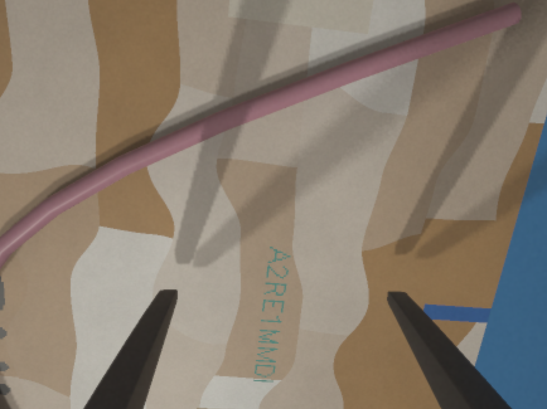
What's the depth of the surface at (366, 365) in this frame? Say it as you would aloud.

seventeen centimetres

What distance is the surface at (180, 381) from the camera at? Say it as you would aloud.

seventeen centimetres

How much distance lies between the surface at (46, 157) and the surface at (366, 365), point to point? Say it as you would aloud.

fourteen centimetres

Estimate the camera's range to the surface at (170, 400). Say it as you would aloud.

seventeen centimetres

Camera distance of the surface at (46, 157)? Say it as you would aloud.

fourteen centimetres

How far is the surface at (271, 229) from where the picture was taken? Say it as you would aloud.

fifteen centimetres

For this image, determine the depth of the surface at (119, 52). Say it as you would aloud.

thirteen centimetres

